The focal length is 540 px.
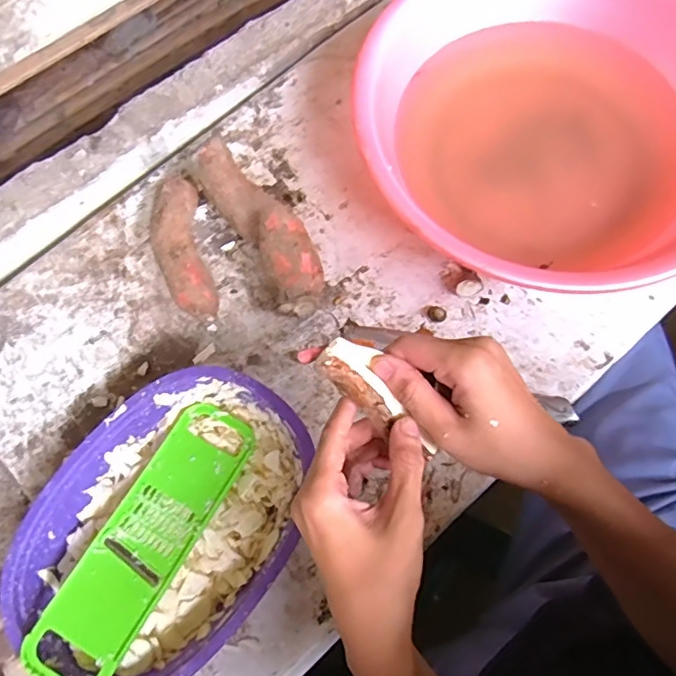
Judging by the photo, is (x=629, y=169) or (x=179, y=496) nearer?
(x=179, y=496)

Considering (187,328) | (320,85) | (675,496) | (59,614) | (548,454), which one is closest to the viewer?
(548,454)

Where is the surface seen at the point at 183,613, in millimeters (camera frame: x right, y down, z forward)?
(-143, 256, 491)

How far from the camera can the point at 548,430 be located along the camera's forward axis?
0.332 m

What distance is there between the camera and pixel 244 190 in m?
0.627

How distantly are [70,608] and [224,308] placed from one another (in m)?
0.333

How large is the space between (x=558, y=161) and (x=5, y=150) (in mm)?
1312

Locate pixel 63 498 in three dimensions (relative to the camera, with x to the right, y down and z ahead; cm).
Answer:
(-26.2, 15.4, 51.3)

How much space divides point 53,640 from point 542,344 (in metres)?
0.557

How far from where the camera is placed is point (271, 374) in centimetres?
60.2

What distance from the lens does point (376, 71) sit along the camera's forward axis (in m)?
0.582

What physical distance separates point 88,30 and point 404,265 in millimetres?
519

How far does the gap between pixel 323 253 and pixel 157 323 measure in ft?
0.683

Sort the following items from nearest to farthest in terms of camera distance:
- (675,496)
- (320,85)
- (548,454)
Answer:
(548,454), (675,496), (320,85)

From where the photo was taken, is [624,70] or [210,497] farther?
[624,70]

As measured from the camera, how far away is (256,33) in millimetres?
748

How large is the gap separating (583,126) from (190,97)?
489 millimetres

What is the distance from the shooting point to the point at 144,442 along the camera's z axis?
0.547m

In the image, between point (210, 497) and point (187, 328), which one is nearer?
point (210, 497)

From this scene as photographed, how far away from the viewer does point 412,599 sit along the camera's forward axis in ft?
0.974

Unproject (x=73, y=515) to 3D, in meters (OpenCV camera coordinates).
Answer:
(-0.259, 0.175, 0.525)

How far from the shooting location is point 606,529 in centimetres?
32.6

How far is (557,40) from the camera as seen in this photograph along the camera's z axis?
671 millimetres
